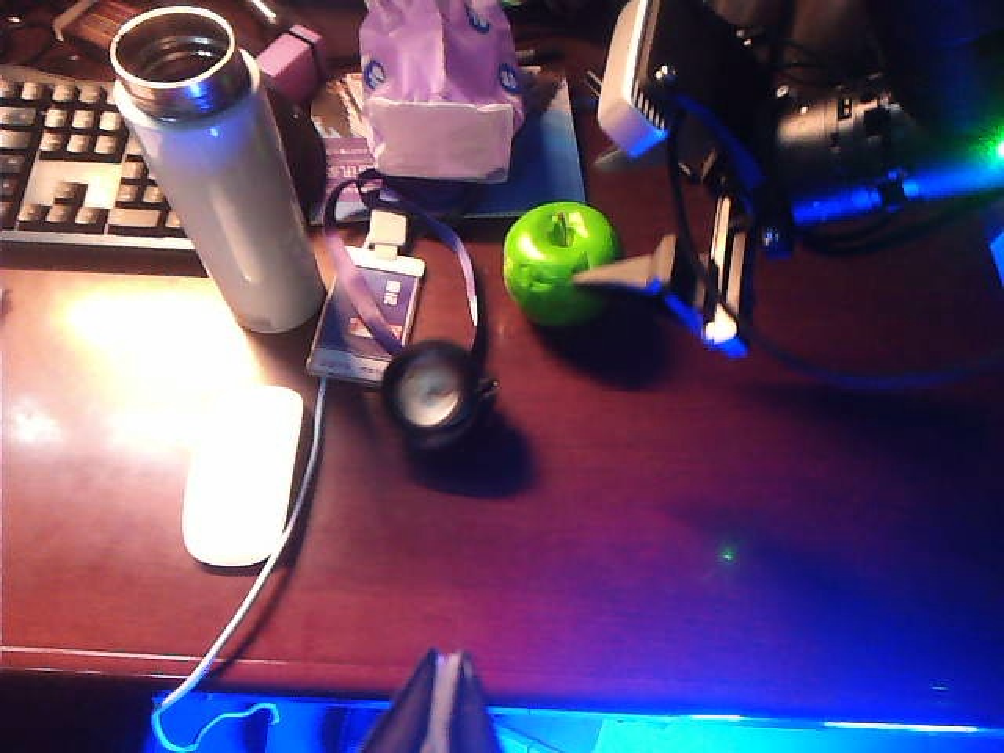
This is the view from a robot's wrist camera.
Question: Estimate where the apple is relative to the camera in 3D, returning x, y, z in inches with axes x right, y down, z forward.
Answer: 1.2, -3.5, 17.8

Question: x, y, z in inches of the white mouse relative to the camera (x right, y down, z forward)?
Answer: -6.4, 3.0, 16.3

